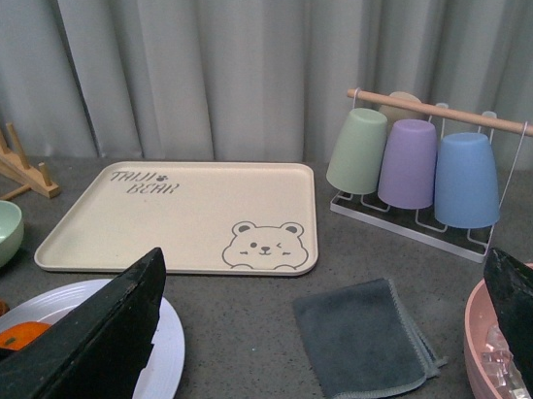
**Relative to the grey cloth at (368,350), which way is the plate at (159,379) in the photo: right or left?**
left

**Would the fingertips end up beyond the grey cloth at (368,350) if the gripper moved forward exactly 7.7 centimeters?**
no

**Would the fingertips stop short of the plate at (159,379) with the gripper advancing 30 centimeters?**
no

